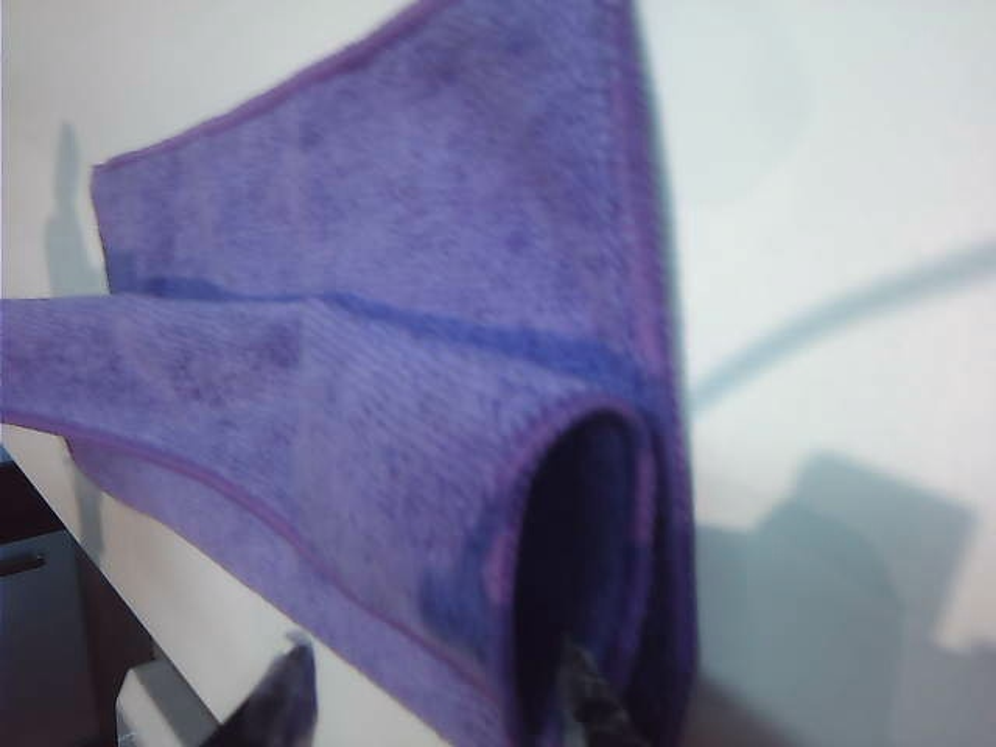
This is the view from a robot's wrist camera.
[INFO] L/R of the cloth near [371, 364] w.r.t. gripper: left
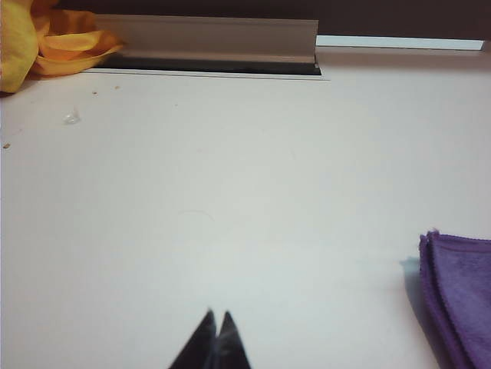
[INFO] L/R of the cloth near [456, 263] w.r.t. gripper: right
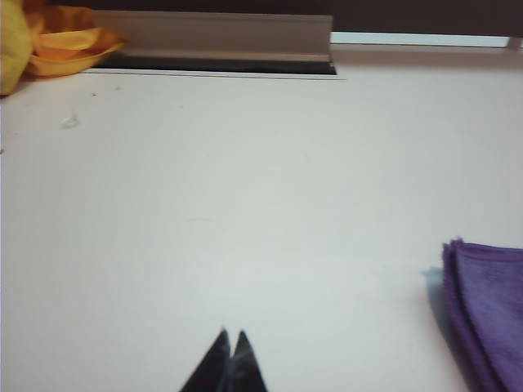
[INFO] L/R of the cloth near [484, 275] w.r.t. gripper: right
